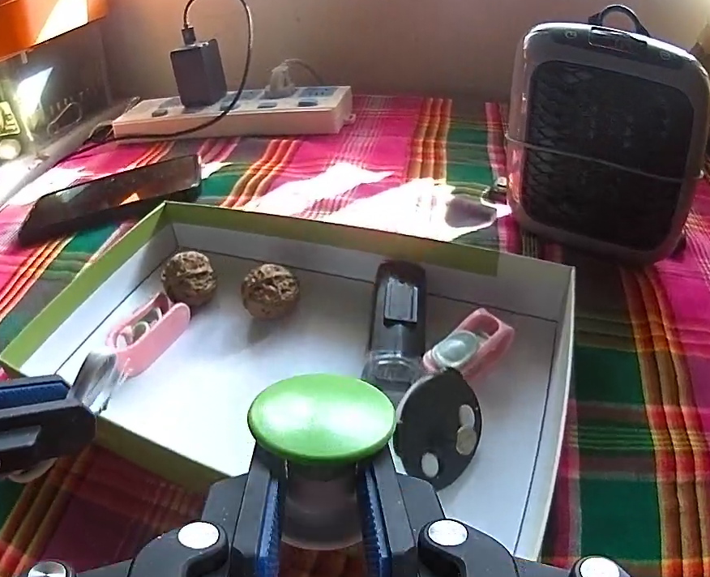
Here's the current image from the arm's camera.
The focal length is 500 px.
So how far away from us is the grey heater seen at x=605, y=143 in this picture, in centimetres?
Approximately 23.8 centimetres.
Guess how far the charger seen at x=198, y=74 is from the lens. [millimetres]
Approximately 452 millimetres.
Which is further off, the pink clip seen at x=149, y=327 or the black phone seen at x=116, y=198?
The black phone.
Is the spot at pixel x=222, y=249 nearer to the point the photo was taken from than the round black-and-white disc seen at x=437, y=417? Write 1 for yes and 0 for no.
0
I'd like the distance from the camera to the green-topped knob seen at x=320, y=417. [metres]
Approximately 0.106 metres.
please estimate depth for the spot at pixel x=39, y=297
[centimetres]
Approximately 28.8 centimetres.
